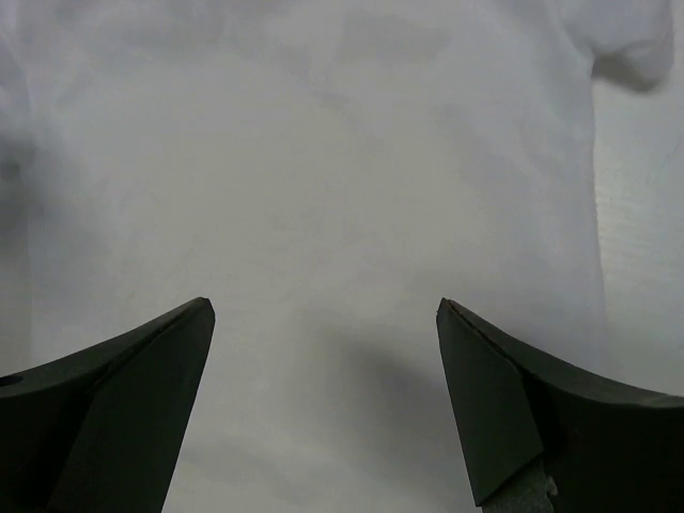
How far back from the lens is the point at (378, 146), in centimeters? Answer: Somewhere near 24.4 centimeters.
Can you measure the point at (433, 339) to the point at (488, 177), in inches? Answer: That's roughly 3.6 inches.
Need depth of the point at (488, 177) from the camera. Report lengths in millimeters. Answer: Maybe 220 millimeters.
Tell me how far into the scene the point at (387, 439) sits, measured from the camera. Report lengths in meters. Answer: Roughly 0.245 meters.
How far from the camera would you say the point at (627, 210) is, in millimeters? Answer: 196 millimeters.
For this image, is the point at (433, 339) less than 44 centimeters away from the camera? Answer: yes
